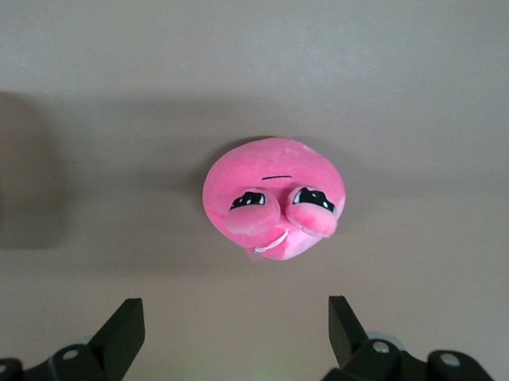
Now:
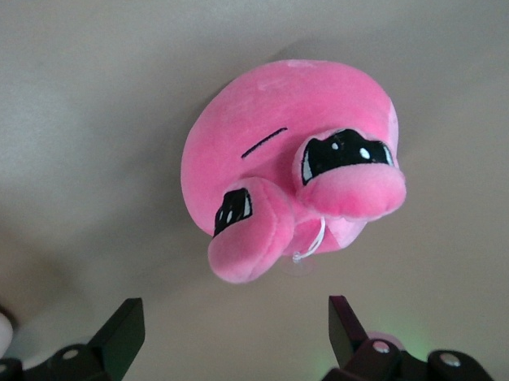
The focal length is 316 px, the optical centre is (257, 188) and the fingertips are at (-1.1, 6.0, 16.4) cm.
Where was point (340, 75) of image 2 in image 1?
[326, 166]
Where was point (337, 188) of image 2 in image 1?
[308, 211]
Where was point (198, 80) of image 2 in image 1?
[245, 125]
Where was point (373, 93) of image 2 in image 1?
[338, 185]
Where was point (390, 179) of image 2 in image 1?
[332, 219]
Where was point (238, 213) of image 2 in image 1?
[255, 201]
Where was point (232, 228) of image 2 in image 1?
[251, 206]
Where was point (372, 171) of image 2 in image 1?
[326, 212]
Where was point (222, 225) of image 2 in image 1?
[242, 204]
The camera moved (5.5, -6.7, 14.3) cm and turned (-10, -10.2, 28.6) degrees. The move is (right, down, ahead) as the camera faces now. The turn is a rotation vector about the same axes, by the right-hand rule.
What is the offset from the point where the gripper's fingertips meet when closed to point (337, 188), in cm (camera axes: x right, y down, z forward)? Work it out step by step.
Match in image 1: (308, 211)
Lens distortion: small
Corrected for the turn = (308, 211) rotated by (10, 10.2, -28.6) degrees = (358, 114)
Shift in y = 114 − 188 = -74 px
Pixels from centre = 114 − 188 = -74 px
Depth = (focal length × move down − pixels from centre × move ahead) / shift = (316 × (-6.7) − (-74) × 14.3) / (-74) = (-2117.2 − (-1058.2)) / (-74) = -1059 / (-74) = 14.3 cm
Right of the camera = (x − centre x) × depth / focal length = (337 − 257) × 14.3 / 316 = 3.6 cm
Down from the camera = (y − centre y) × depth / focal length = (188 − 188) × 14.3 / 316 = 0.0 cm
From the fingertips = (right, down, depth) − fingertips = (3.6, 0.0, 14.3) − (-1.1, 6.0, 16.4) = (4.7, -6.0, -2.1) cm
If I closed now, would that point be between the fingertips? no
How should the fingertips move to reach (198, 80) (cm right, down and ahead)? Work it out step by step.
Match in image 1: (245, 125)
Lens distortion: small
Corrected for the turn = (245, 125) rotated by (10, 10.2, -28.6) degrees = (256, 67)
Shift in x = 256 − 198 = 58 px
Pixels from centre = 256 − 257 = -1 px
Depth = (focal length × move right − pixels from centre × move ahead) / shift = (316 × 5.5 − (-1) × 14.3) / 58 = (1738 − (-14.3)) / 58 = 1752.3 / 58 = 30.2 cm
Right of the camera = (x − centre x) × depth / focal length = (198 − 257) × 30.2 / 316 = -5.6 cm
Down from the camera = (y − centre y) × depth / focal length = (80 − 188) × 30.2 / 316 = -10.3 cm
From the fingertips = (right, down, depth) − fingertips = (-5.6, -10.3, 30.2) − (-1.1, 6.0, 16.4) = (-4.5, -16.3, 13.8) cm
If I closed now, would that point be between the fingertips? no
